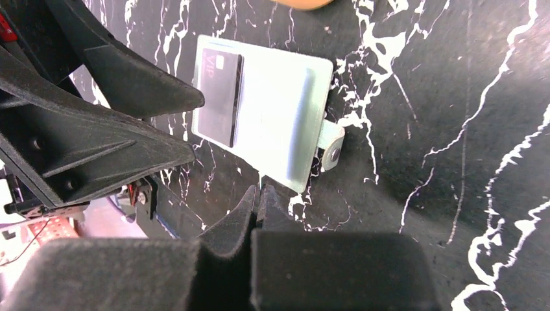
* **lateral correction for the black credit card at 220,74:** left
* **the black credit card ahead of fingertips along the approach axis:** 6 inches
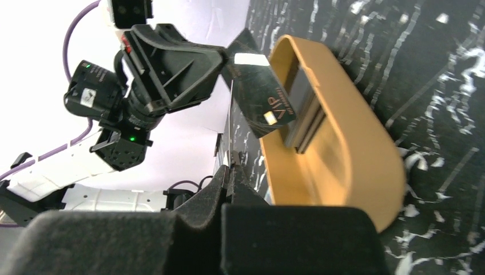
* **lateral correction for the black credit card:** right
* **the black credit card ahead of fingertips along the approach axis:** 3 inches
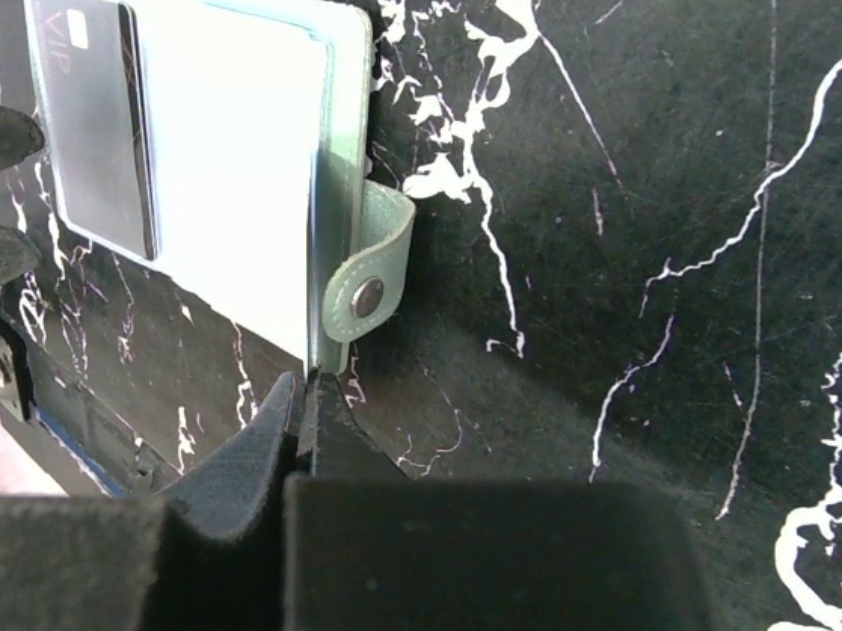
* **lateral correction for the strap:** right
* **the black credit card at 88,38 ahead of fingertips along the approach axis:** 5 inches
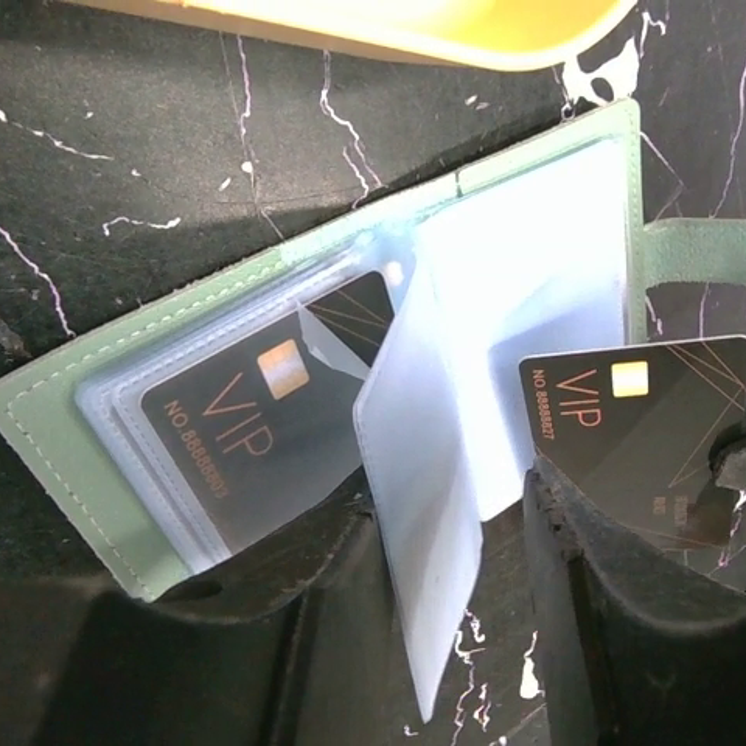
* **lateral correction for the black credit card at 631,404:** right
